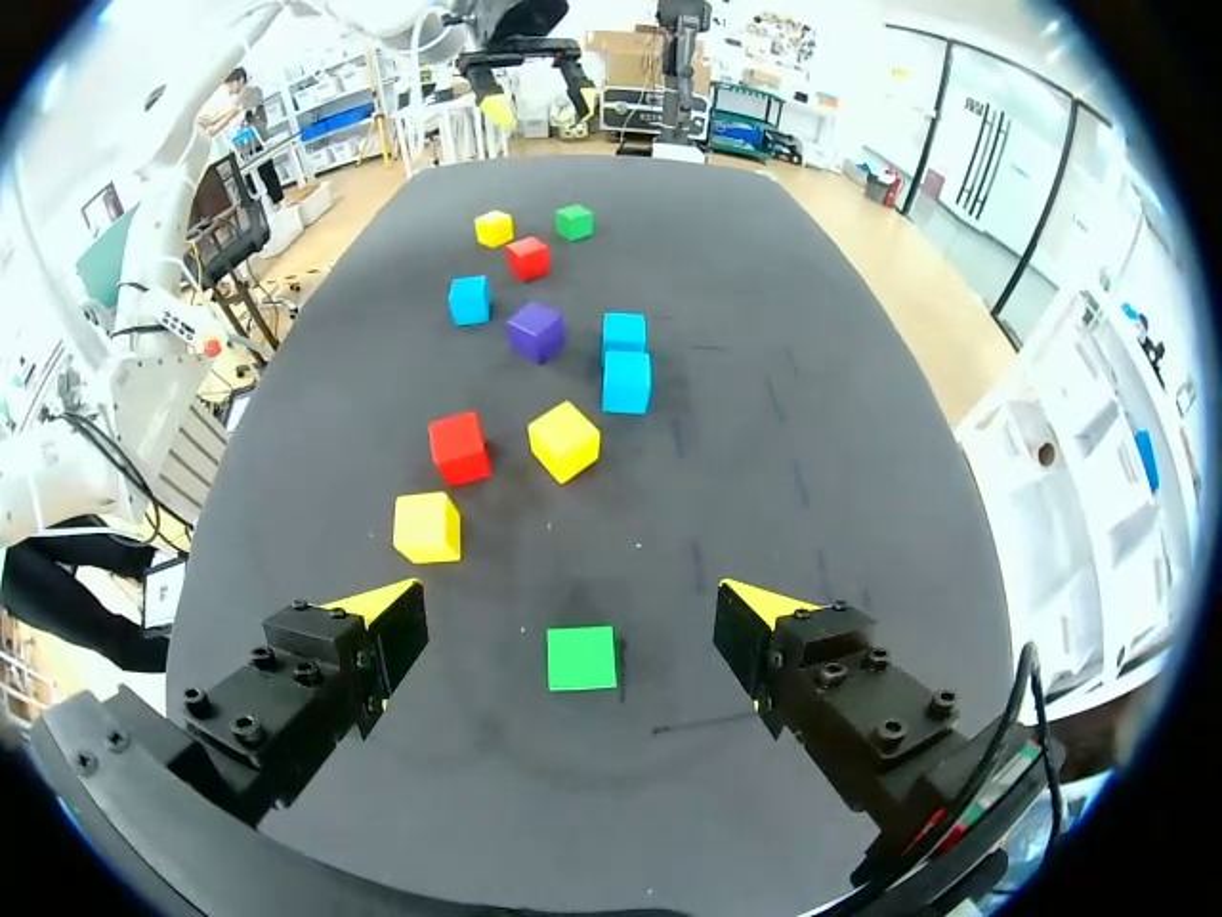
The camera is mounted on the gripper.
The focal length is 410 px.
Not the length, the width: how wide is the purple cube at (537,329)? Roughly is fine.
Approx. 4 cm.

Which of the purple cube at (537,329) and the red cube at (455,438) is the camera farther from?
The purple cube.

Which lies at a shorter distance from the camera: the yellow cube at (566,444) or the green cube at (583,663)?
The green cube.

Give the 3D distance separating the blue cube at (625,371) and the purple cube at (537,329). Roughly is fine.
Approx. 7 cm.

Tell me how far into the scene the blue cube at (625,371) sits, measured from the camera. Roughly is fine.
Approx. 26 cm.

